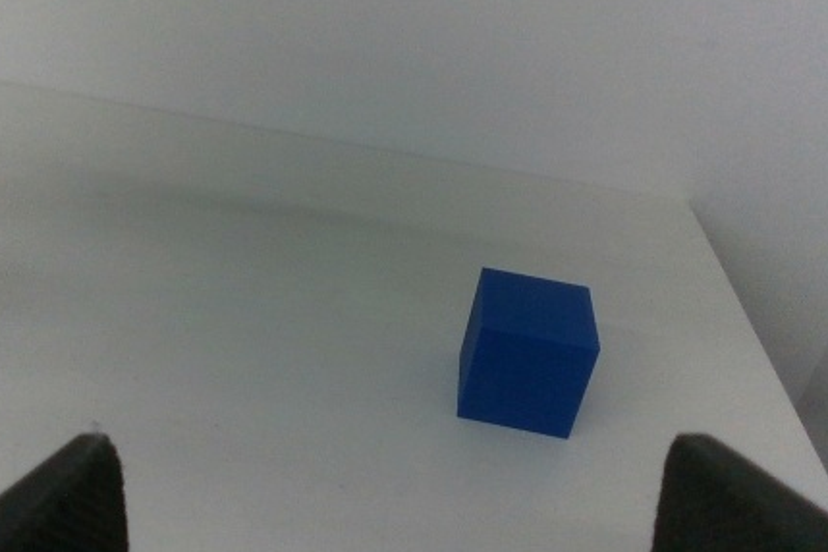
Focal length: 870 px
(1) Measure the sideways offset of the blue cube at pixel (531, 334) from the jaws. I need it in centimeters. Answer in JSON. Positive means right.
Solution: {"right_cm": 7.0}
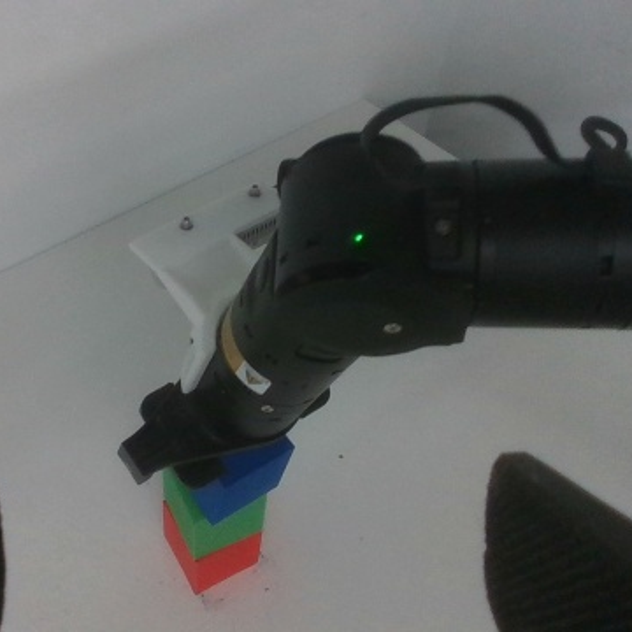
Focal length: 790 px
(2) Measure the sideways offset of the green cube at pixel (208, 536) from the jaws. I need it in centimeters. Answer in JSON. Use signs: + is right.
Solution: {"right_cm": -1.0}
